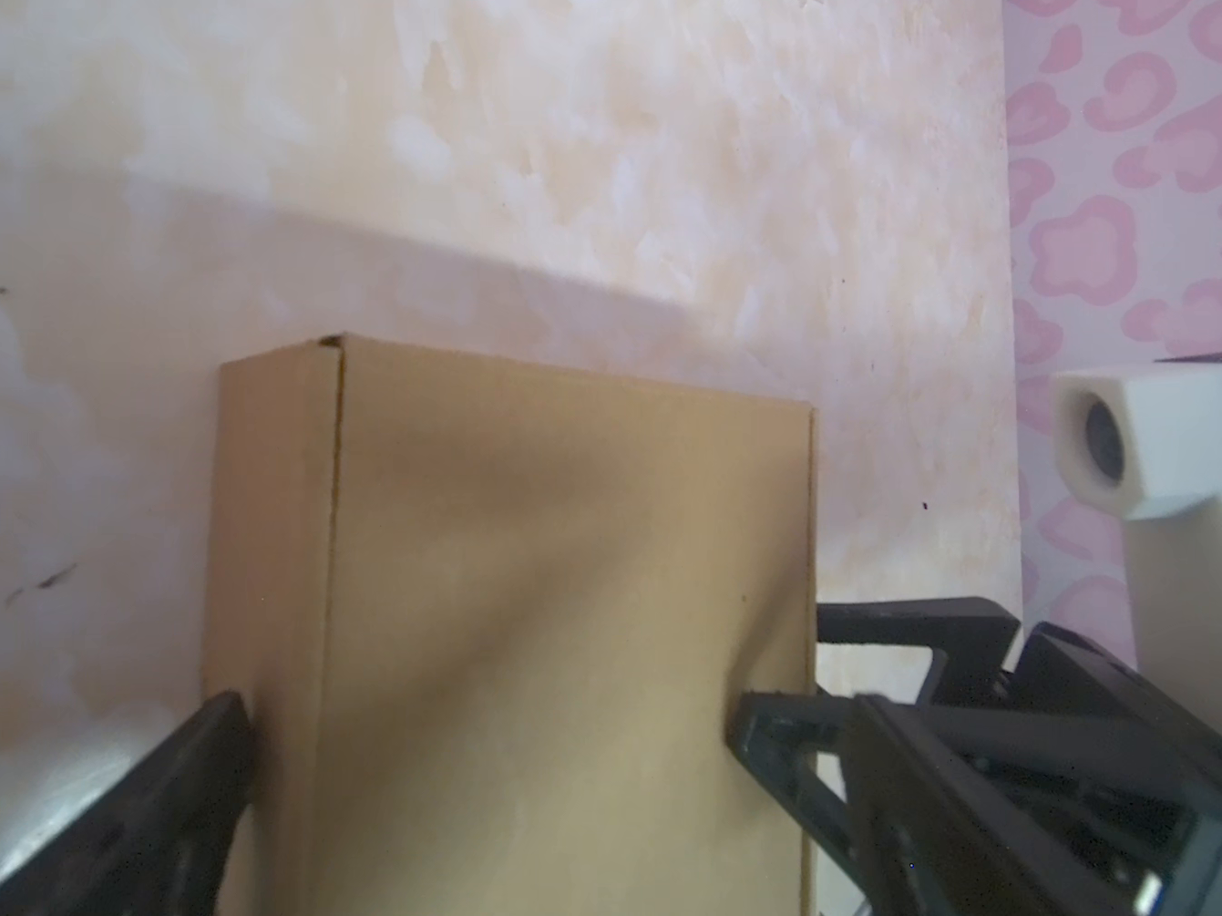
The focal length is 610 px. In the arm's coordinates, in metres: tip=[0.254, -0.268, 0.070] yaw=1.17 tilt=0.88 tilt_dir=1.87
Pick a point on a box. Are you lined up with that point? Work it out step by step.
Box: pixel (509, 552)
Going straight down, the gripper lands at: (490, 706)
Gap right in the image ≈ 0.004 m
Gap up in the image ≈ 0.023 m
Image right, in the arm's axes = (cos(yaw), sin(yaw)) = (cos(1.17), sin(1.17)) = (0.390, 0.921)
Image up, in the arm's axes = (-sin(yaw), cos(yaw)) = (-0.921, 0.390)
Move = gap right · image right + gap up · image up = 0.004 · (0.390, 0.921) + 0.023 · (-0.921, 0.390) = (-0.020, 0.013) m
Goal = tip + move = (0.254, -0.268) + (-0.020, 0.013) = (0.234, -0.255) m
Distance to move = √((-0.020)² + 0.013²) = 0.024 m
Lined up (within 0.02 m)? 0.024 ≥ 0.02, so no
